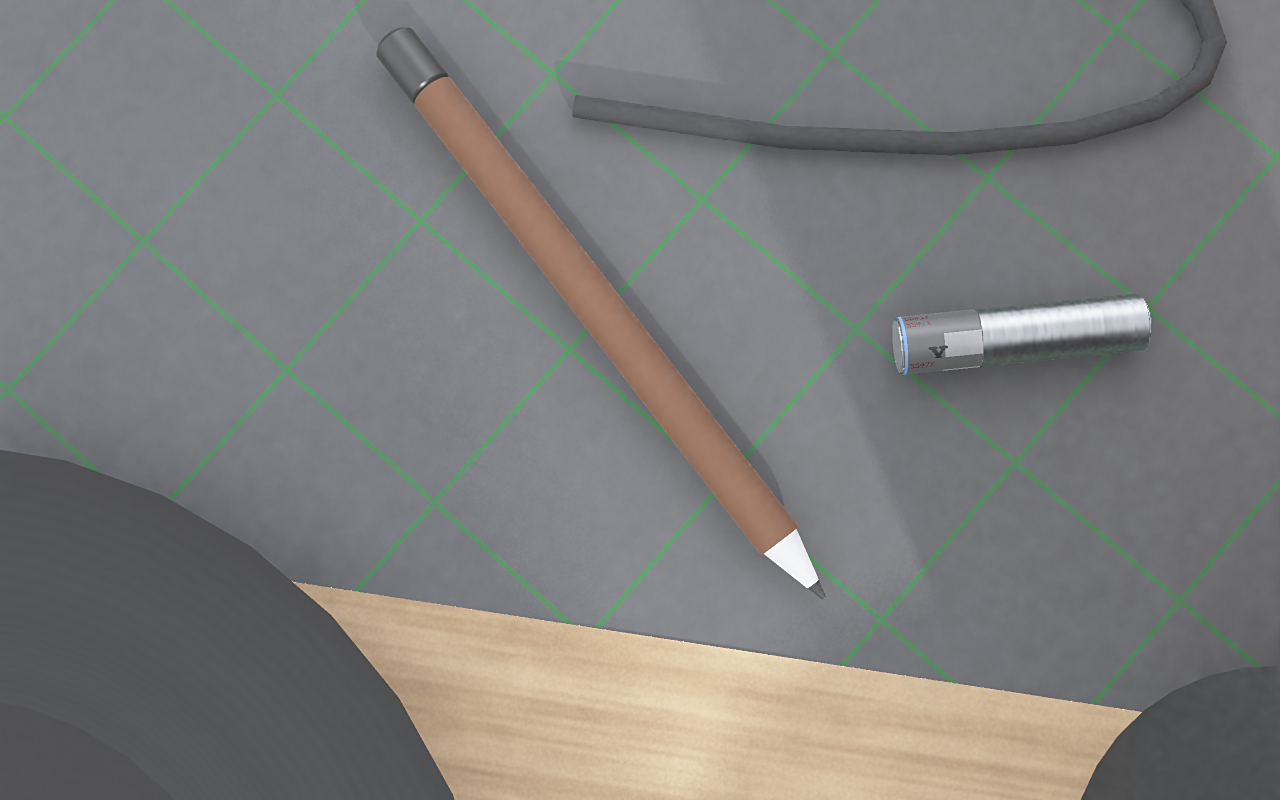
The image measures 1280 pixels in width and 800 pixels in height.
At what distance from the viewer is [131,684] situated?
242 millimetres

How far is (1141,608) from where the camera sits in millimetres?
245

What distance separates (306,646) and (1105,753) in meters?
0.142

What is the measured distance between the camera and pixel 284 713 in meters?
0.236

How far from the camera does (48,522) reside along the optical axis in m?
0.240

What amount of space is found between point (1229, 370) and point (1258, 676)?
55 mm

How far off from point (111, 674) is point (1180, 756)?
0.181 metres

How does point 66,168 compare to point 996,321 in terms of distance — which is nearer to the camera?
point 996,321

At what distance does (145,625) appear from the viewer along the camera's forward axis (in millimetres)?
240

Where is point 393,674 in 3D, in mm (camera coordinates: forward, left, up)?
(249, 45, -50)

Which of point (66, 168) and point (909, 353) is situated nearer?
point (909, 353)

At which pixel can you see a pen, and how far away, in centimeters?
[597,305], 24.7 centimeters

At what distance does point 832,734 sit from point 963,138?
0.111 meters

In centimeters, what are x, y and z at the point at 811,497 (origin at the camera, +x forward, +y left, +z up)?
(25.0, -3.1, -1.8)

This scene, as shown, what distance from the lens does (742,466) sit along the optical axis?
0.798ft

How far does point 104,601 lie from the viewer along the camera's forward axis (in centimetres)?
24.1

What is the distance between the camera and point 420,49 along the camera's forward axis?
0.836 ft
